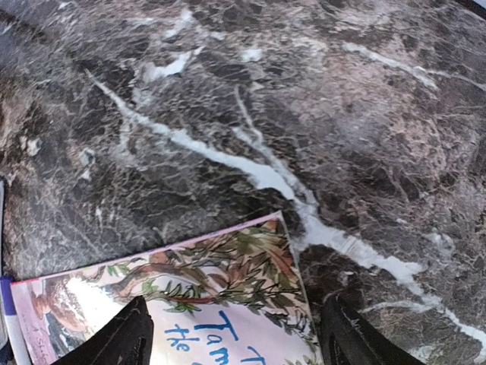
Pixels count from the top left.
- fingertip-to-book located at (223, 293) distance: 1 cm.
